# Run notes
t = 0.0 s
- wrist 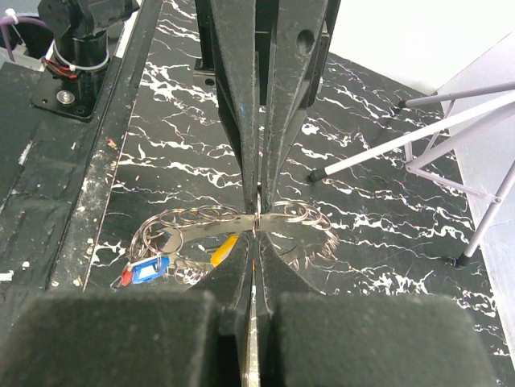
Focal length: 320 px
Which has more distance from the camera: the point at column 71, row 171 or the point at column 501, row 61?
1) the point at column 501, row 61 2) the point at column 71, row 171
1

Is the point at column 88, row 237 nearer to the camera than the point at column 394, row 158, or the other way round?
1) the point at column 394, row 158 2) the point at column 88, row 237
2

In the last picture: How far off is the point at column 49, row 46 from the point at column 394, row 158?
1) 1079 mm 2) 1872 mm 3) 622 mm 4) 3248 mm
3

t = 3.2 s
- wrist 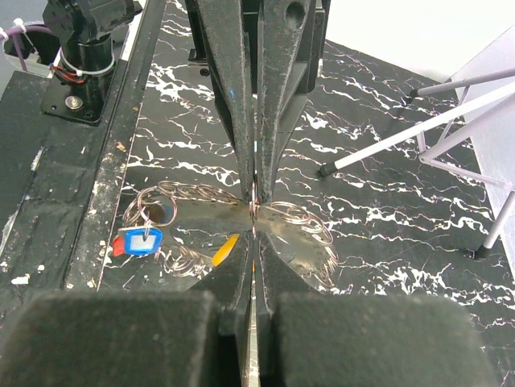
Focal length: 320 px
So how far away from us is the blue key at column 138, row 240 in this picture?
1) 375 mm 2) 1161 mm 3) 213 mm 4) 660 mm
1

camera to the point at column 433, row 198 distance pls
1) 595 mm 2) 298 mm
1

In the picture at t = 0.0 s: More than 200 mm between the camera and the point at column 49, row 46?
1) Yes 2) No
1

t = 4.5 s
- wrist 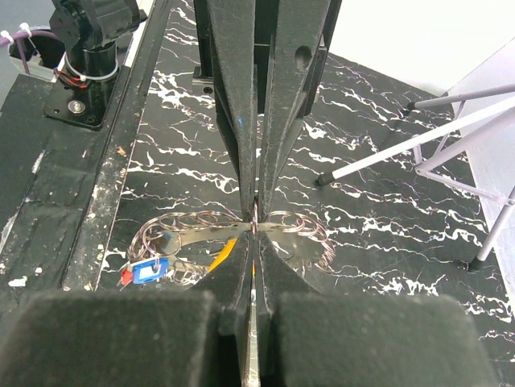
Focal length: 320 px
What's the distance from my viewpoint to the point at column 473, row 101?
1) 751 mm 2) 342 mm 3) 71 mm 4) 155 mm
1

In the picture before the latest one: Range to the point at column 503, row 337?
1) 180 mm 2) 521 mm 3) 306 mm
2

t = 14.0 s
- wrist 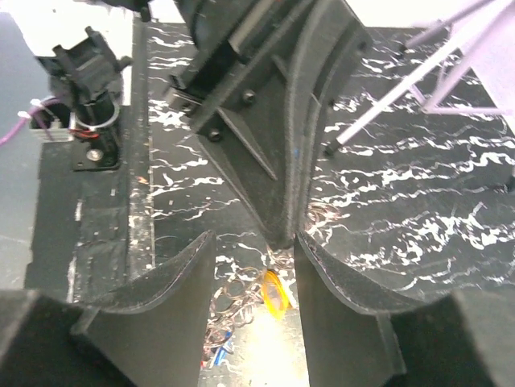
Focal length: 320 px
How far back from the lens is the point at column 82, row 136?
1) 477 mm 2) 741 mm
1

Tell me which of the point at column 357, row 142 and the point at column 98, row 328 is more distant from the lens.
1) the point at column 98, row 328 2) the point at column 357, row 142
2

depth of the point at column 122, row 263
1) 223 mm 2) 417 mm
2

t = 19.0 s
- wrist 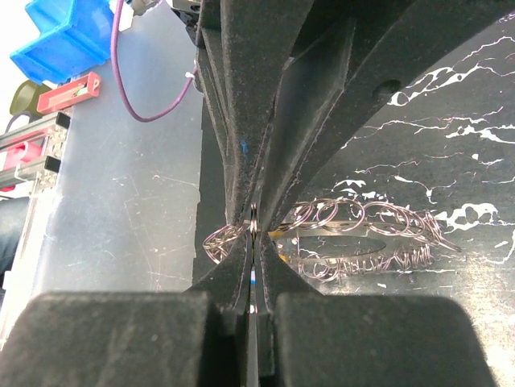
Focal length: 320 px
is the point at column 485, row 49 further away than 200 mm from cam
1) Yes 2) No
1

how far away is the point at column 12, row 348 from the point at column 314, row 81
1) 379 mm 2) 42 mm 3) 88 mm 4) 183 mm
3

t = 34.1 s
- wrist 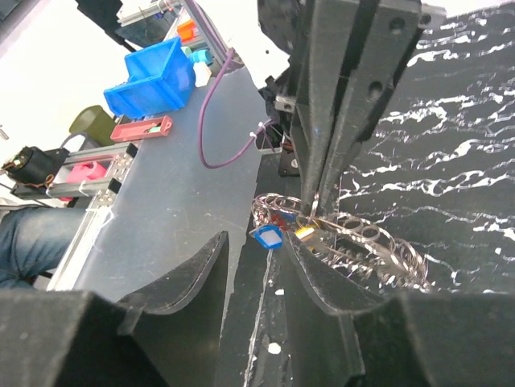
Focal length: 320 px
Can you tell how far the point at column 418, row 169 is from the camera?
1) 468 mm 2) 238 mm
1

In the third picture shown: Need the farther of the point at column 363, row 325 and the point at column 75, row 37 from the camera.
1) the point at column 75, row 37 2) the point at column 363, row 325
1

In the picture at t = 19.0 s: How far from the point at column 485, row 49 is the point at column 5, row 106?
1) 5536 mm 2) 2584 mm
2

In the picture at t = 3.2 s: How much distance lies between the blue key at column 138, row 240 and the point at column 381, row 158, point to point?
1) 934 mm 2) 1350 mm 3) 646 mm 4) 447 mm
4

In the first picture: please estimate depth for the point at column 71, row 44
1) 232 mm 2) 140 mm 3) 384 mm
3

